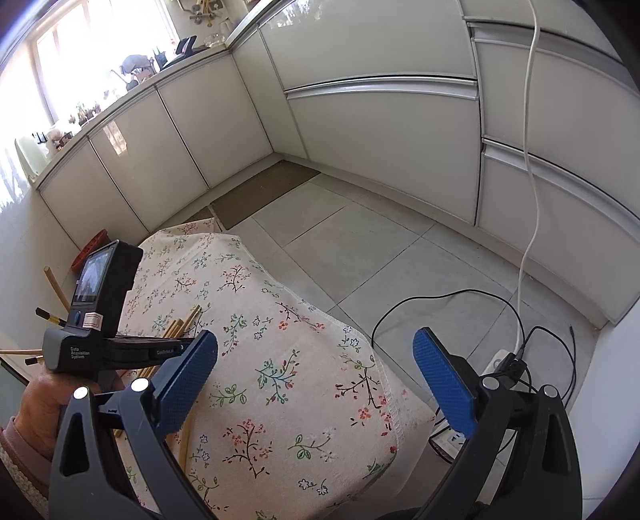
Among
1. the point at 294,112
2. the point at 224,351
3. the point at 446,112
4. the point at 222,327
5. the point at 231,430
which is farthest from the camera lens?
the point at 294,112

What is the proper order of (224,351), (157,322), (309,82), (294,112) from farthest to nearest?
1. (294,112)
2. (309,82)
3. (157,322)
4. (224,351)

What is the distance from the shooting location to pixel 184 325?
0.950 ft

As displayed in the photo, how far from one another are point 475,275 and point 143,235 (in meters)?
1.428

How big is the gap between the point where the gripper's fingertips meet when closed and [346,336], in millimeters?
128

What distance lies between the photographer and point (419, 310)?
0.492m

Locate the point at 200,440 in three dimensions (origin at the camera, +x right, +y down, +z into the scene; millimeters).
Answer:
(-115, 174, 178)

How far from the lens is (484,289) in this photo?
463mm

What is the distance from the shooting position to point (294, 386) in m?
0.200

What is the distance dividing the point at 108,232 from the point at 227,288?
115.8 centimetres

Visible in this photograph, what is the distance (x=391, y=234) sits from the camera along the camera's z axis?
0.674 meters

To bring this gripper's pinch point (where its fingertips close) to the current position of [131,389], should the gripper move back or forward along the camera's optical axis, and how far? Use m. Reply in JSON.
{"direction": "back", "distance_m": 0.071}

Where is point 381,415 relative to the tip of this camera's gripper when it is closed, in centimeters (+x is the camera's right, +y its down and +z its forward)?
(4.9, 8.0, 3.3)

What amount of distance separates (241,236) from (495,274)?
2.767 ft

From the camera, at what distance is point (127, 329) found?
32.9 cm

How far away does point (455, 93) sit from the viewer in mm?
310

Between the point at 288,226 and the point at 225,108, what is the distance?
74.4 centimetres

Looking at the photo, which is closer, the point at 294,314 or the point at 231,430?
the point at 231,430

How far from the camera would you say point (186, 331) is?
11.29 inches

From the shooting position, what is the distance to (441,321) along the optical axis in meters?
0.455

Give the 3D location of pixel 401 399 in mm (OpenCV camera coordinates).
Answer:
(67, 106, 166)

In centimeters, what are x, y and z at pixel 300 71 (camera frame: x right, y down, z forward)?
(-5.2, -61.9, 61.4)

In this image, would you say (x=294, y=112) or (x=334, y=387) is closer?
(x=334, y=387)

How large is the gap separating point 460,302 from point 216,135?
4.033ft

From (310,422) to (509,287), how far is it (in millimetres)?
526

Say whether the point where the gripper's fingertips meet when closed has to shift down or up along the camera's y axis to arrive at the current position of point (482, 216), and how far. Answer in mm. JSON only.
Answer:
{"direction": "up", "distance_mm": 141}

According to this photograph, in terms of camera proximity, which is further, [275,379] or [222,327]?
[222,327]
